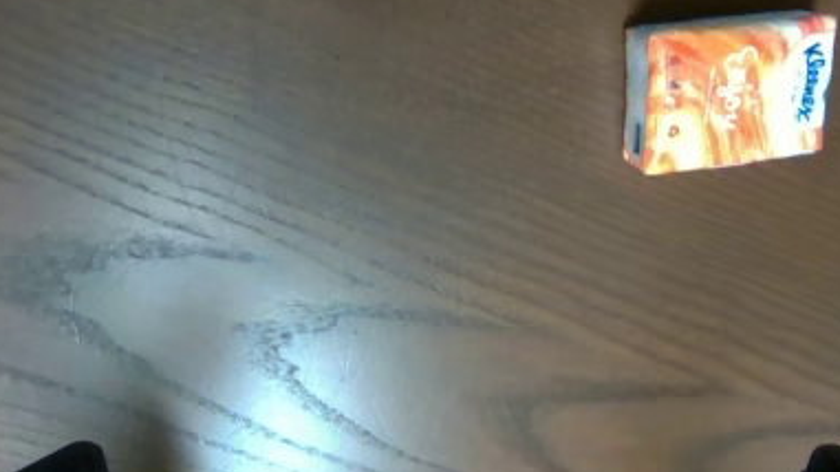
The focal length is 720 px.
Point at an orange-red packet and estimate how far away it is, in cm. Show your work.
Position in the image: (726, 76)
Edges: (629, 101), (828, 83)
Span in the image = √((828 - 629)² + (101 - 83)²) = 200 px
Physical span ≈ 7.5 cm
Distance = focal length × physical span / span in the image = 720 × 7.5 / 200 = 27.0 cm
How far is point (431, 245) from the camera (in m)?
0.290
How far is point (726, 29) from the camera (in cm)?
25.5
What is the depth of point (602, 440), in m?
0.332
